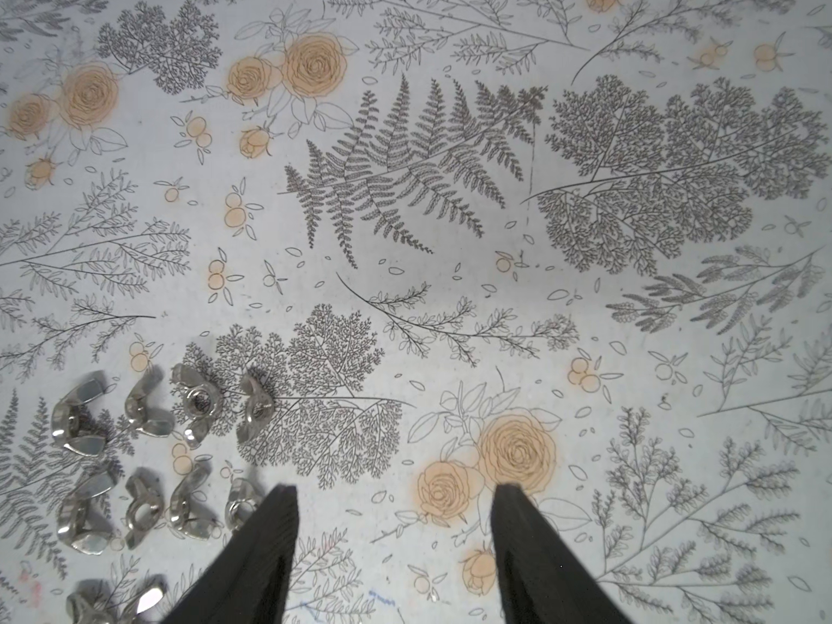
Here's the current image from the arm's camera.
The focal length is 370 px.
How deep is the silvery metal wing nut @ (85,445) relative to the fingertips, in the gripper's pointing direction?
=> About 8.0 centimetres
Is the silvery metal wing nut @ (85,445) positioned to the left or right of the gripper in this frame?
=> Left
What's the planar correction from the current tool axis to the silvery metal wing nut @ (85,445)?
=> Left 16.8 centimetres / down 6.7 centimetres
